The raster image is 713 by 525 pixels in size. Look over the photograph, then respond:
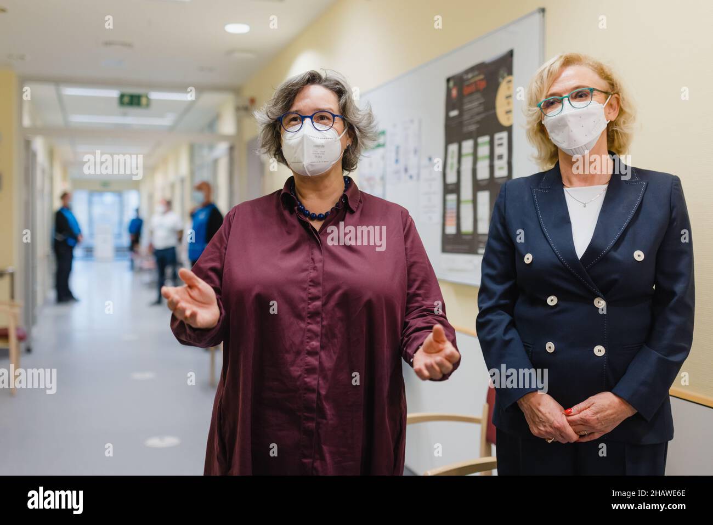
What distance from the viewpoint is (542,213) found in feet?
5.06

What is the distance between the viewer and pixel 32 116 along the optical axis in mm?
8945

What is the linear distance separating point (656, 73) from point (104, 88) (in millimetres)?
7083

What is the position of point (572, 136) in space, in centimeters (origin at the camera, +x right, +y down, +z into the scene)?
(54, -31, 155)

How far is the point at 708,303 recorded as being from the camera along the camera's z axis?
1.76 meters

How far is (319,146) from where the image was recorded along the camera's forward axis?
4.78 ft

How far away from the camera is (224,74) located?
23.5 ft

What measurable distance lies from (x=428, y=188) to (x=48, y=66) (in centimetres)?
540

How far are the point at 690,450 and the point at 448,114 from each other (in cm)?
193

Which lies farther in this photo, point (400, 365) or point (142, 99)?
point (142, 99)

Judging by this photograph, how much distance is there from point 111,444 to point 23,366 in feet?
8.53

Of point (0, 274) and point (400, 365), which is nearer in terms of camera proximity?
point (400, 365)

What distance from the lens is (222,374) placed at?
1.46 meters

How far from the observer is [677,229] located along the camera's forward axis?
1.45 meters

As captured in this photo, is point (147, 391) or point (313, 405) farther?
point (147, 391)

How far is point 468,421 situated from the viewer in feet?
8.18

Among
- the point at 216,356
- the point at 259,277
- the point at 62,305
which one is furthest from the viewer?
the point at 62,305

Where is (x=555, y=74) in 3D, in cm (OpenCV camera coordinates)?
(51, -48, 160)

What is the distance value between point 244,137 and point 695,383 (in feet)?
22.2

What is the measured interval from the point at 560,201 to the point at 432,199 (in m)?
1.75

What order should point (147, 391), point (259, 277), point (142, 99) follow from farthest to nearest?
point (142, 99), point (147, 391), point (259, 277)

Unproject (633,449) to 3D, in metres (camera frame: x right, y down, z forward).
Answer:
(0.65, 0.44, 1.46)

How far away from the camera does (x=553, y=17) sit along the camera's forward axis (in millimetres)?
2387
